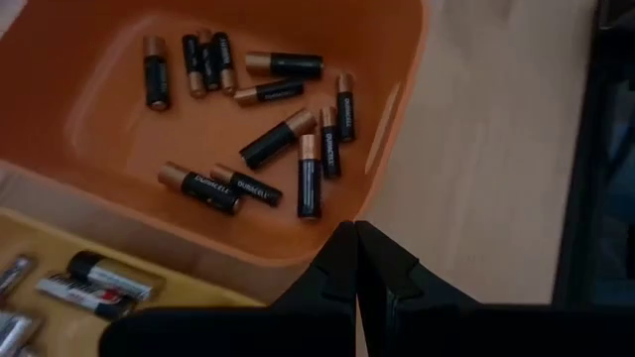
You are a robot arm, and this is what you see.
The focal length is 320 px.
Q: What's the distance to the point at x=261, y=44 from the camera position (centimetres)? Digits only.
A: 21.7
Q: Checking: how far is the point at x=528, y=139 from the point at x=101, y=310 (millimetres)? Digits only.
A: 271
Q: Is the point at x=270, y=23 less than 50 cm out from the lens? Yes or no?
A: yes
